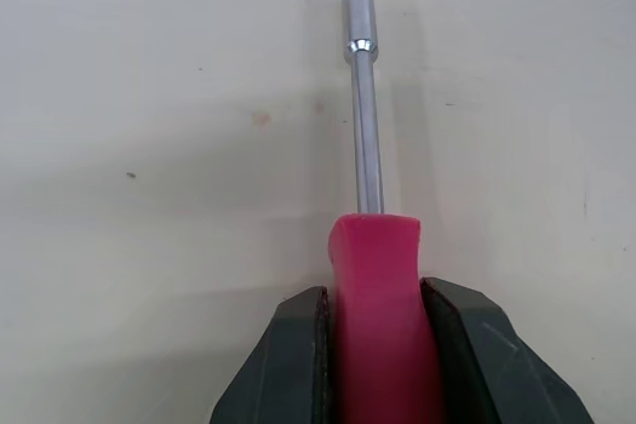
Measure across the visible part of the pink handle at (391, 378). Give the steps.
Real span ≈ 1.7 cm
Endpoints: (337, 382), (440, 375)
Span in pixels = √((440 - 337)² + (382 - 375)²) = 103 px
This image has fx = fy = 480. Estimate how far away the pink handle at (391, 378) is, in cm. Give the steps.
Distance from the camera = focal length × real span / span in pixels = 480 × 1.7 / 103 = 7.9 cm
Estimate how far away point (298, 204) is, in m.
0.116
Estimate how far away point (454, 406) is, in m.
0.074
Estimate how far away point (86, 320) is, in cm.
10.5
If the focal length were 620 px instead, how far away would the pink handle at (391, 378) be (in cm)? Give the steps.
Distance from the camera = focal length × real span / span in pixels = 620 × 1.7 / 103 = 10.2 cm
